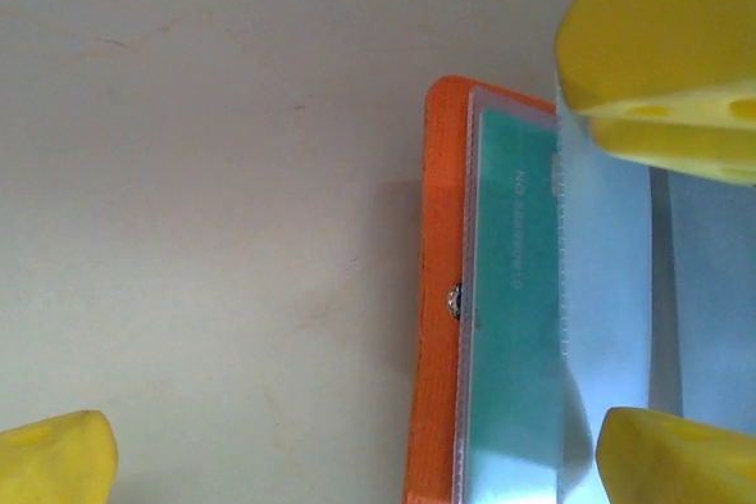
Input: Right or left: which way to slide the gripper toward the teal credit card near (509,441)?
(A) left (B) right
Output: (B)
